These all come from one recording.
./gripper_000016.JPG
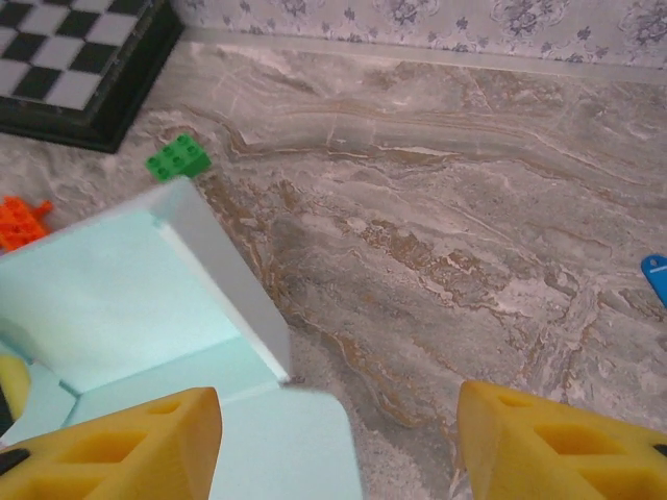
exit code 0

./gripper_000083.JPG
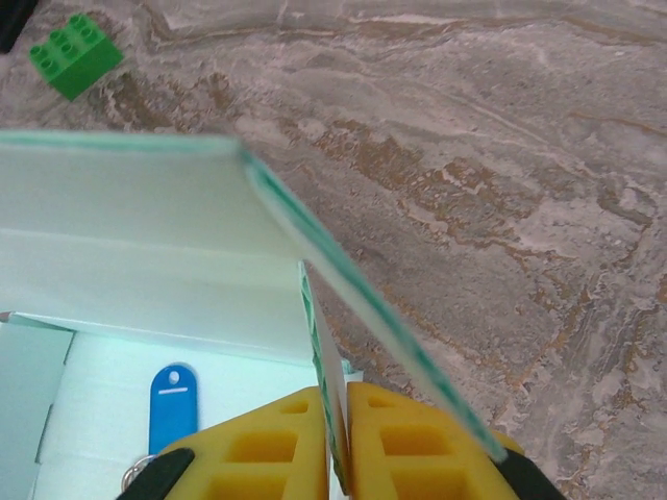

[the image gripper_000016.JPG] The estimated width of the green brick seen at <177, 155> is 48 millimeters.
